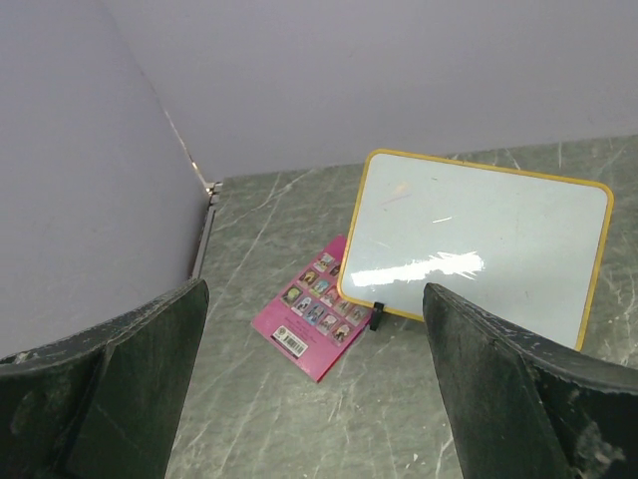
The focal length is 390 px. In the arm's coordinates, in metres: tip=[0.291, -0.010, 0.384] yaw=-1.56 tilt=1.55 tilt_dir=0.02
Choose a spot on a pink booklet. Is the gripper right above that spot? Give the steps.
Pink booklet: at (309, 323)
Going straight down, the gripper lands at: (368, 465)
Error right in the image ≈ -0.070 m
Error up in the image ≈ 0.174 m
Image right, in the arm's axes = (cos(yaw), sin(yaw)) = (cos(-1.56), sin(-1.56)) = (0.011, -1.000)
Image up, in the arm's axes = (-sin(yaw), cos(yaw)) = (1.000, 0.011)
Move = error right × image right + error up × image up = -0.070 × (0.011, -1.000) + 0.174 × (1.000, 0.011) = (0.173, 0.072) m
Goal = tip + move = (0.291, -0.010) + (0.173, 0.072) = (0.464, 0.062) m
Length of the move = √(0.173² + 0.072²) = 0.187 m
Lined up (within 0.02 m)? 0.187 ≥ 0.02, so no
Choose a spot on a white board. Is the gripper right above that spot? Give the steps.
White board: at (510, 239)
Going straight down, the gripper lands at: (368, 465)
Error right in the image ≈ 0.193 m
Error up in the image ≈ 0.227 m
Image right, in the arm's axes = (cos(yaw), sin(yaw)) = (cos(-1.56), sin(-1.56)) = (0.011, -1.000)
Image up, in the arm's axes = (-sin(yaw), cos(yaw)) = (1.000, 0.011)
Move = error right × image right + error up × image up = 0.193 × (0.011, -1.000) + 0.227 × (1.000, 0.011) = (0.229, -0.191) m
Goal = tip + move = (0.291, -0.010) + (0.229, -0.191) = (0.520, -0.201) m
Length of the move = √(0.229² + (-0.191)²) = 0.298 m
Lined up (within 0.02 m)? 0.298 ≥ 0.02, so no
